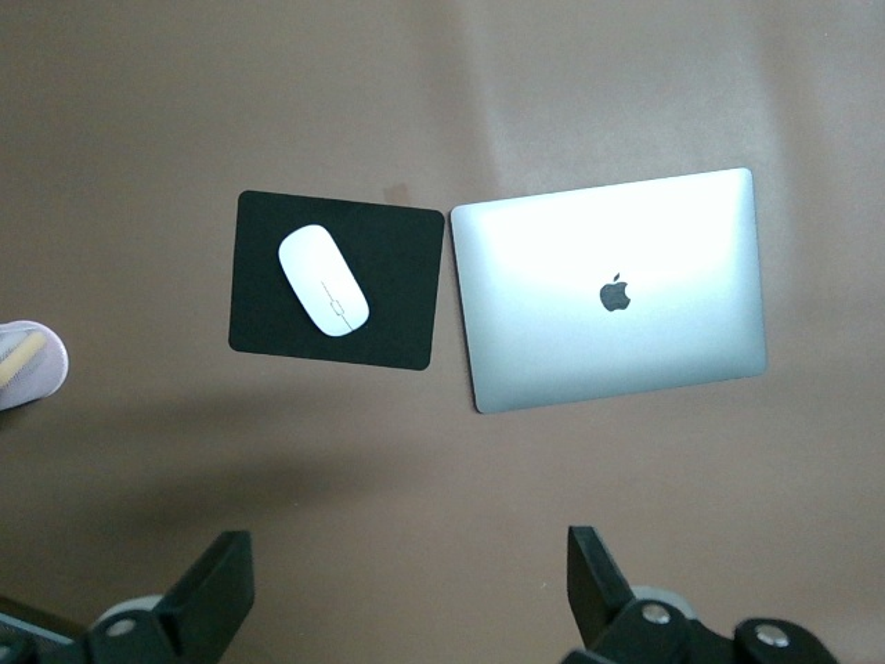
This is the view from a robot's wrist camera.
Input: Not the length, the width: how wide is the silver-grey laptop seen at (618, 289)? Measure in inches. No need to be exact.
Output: I'd estimate 8in.
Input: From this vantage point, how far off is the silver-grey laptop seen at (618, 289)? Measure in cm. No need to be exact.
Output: Maybe 54cm.
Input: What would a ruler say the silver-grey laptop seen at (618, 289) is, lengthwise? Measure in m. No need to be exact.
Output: Roughly 0.30m.
